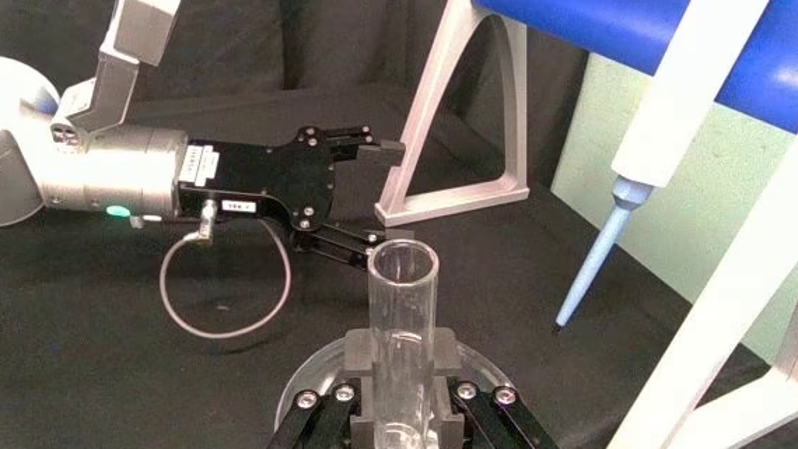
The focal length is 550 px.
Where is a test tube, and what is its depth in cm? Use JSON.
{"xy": [402, 263], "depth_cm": 13.9}
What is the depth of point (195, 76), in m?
0.763
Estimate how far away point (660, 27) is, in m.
0.296
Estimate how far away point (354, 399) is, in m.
0.133
